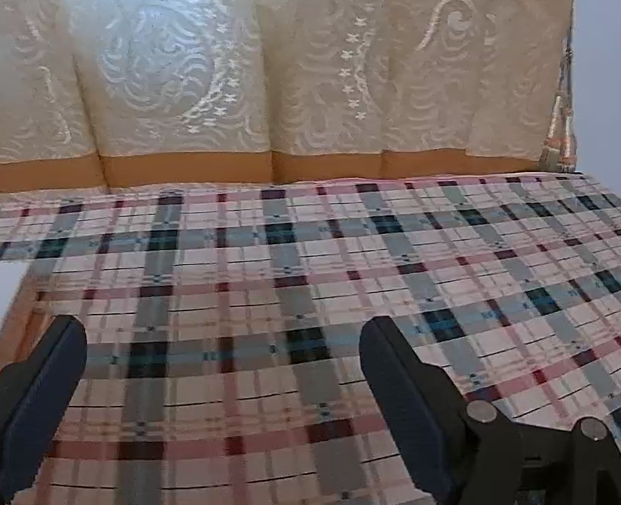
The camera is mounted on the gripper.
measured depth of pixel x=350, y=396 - 20.2 centimeters
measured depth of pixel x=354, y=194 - 36.7 centimeters
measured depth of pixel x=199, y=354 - 21.6 centimeters
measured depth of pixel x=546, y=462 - 6.6 centimeters
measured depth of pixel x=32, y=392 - 7.0 centimeters
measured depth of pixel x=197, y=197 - 34.5 centimeters
